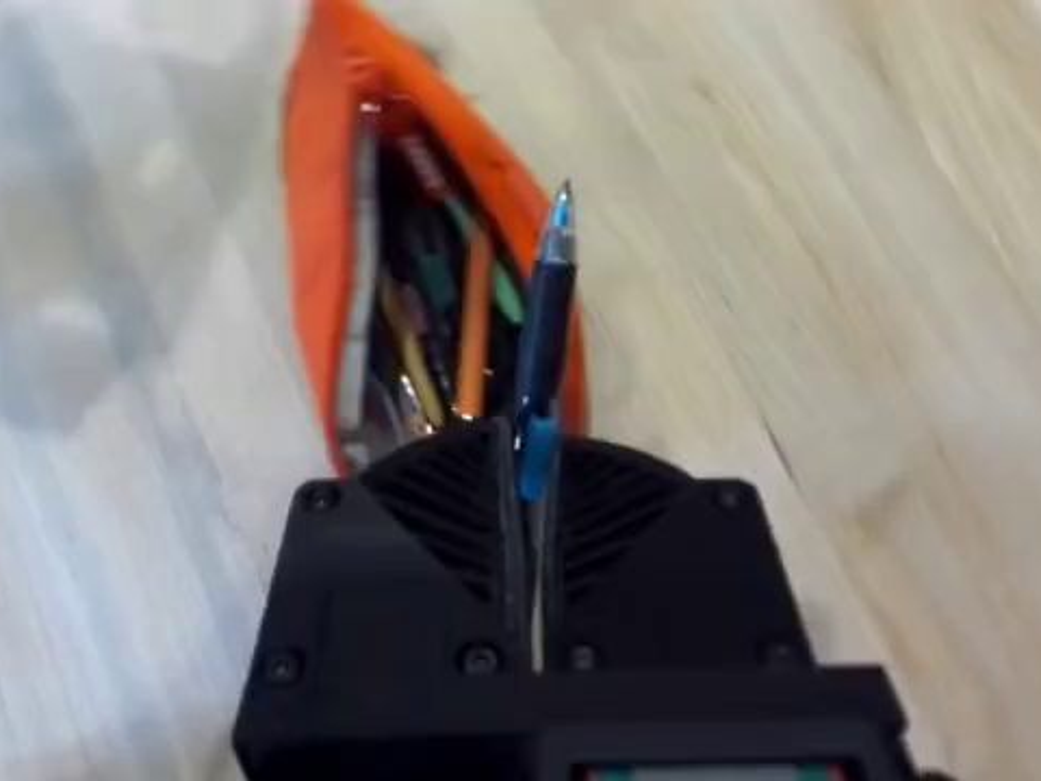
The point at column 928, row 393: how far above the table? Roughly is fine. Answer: approximately 0 millimeters
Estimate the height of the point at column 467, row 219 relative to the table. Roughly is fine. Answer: approximately 39 millimeters
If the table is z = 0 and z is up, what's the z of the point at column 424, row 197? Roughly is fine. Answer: approximately 49 millimeters
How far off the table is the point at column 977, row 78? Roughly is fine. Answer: approximately 0 millimeters
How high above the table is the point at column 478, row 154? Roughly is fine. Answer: approximately 90 millimeters
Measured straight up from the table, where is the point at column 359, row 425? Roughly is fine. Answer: approximately 87 millimeters
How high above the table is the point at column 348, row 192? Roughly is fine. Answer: approximately 85 millimeters
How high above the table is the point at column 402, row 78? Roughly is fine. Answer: approximately 94 millimeters
